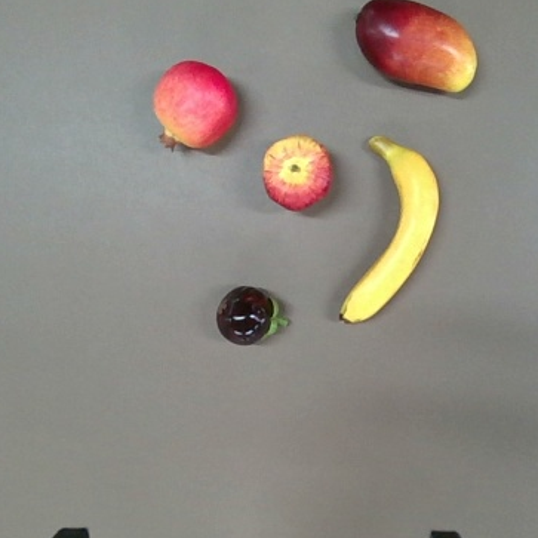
Q1. Viewing this image upside down (turned, not mirrored), which side of the apple is the banana on, right or left?
A1. left

Q2. If the banana is to end up where the apple is now, must it go left or right in the camera view?
A2. left

